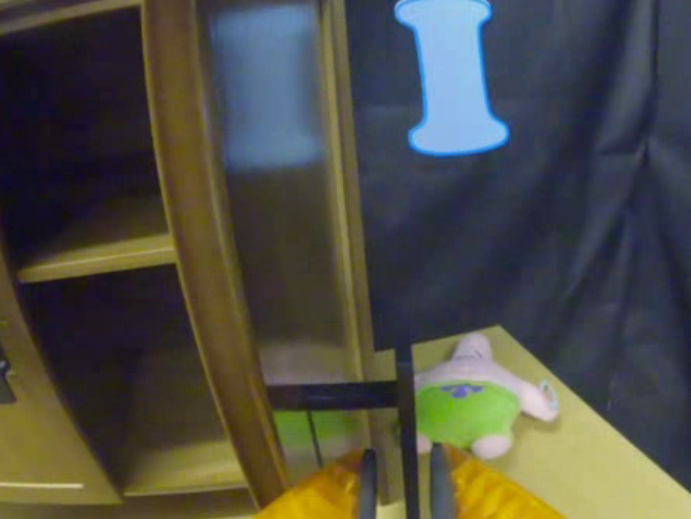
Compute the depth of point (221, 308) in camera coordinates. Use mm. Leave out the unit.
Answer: 120
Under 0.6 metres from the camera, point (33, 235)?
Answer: yes
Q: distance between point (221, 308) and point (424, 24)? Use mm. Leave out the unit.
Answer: 721
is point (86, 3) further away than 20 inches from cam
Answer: no
